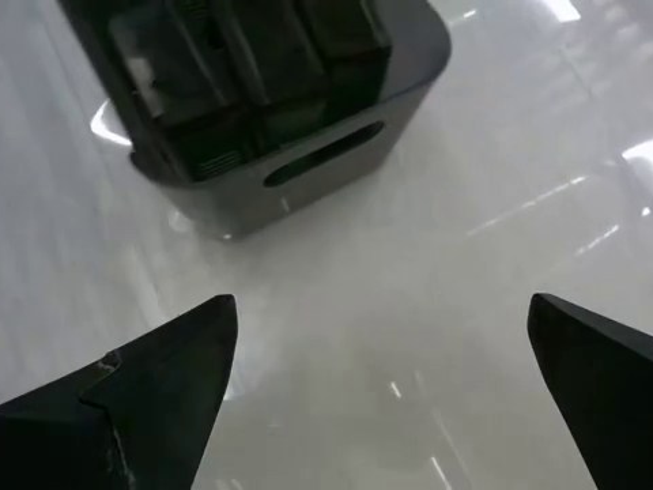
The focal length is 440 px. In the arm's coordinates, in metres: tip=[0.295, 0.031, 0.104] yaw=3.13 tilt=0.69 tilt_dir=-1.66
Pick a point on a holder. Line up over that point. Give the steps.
Holder: pixel (259, 95)
Going straight down, the gripper lands at: (359, 357)
Gap right in the picture ~ -0.043 m
Gap up in the picture ~ 0.086 m
Picture right, in the arm's axes = (cos(yaw), sin(yaw)) = (cos(3.13), sin(3.13)) = (-1.000, 0.012)
Picture up, in the arm's axes = (-sin(yaw), cos(yaw)) = (-0.012, -1.000)
Move = gap right * picture right + gap up * picture up = -0.043 * (-1.000, 0.012) + 0.086 * (-0.012, -1.000) = (0.042, -0.087) m
Goal = tip + move = (0.295, 0.031) + (0.042, -0.087) = (0.337, -0.056) m
Length of the move = sqrt(0.042**2 + (-0.087)**2) = 0.097 m
Lined up already (within 0.02 m)? 0.097 >= 0.02, so no
